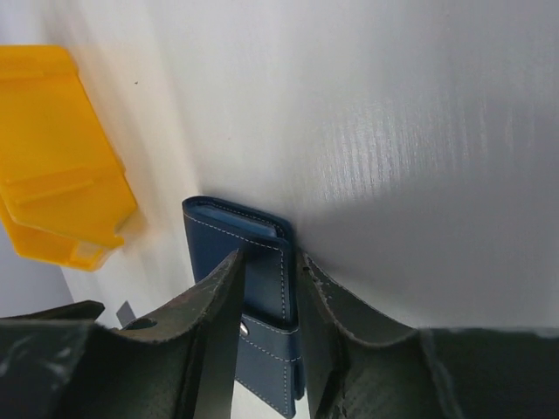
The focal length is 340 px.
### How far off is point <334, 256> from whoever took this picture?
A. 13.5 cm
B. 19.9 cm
A. 13.5 cm

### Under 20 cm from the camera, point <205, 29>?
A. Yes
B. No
A. Yes

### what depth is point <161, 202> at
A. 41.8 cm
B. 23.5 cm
B. 23.5 cm

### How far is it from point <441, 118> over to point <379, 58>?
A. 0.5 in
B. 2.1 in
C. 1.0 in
C. 1.0 in

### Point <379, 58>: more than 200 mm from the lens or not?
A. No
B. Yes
A. No

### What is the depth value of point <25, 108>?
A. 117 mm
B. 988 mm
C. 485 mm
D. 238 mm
D. 238 mm

